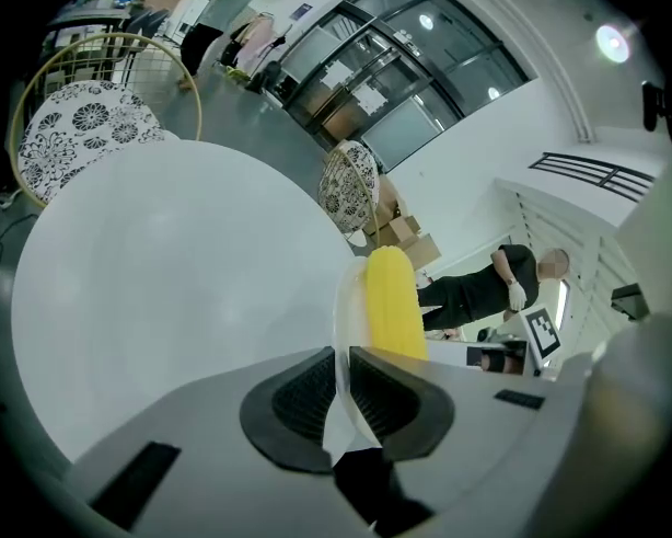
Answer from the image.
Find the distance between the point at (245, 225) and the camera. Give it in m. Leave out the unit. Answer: 0.22
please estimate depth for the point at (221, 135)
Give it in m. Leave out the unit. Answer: 1.28
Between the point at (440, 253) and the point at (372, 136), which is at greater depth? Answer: point at (440, 253)
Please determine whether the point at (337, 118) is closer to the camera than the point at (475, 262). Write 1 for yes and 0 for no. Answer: 1
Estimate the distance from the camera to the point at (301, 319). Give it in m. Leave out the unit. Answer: 0.22
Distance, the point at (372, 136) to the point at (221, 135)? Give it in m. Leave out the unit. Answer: 2.52
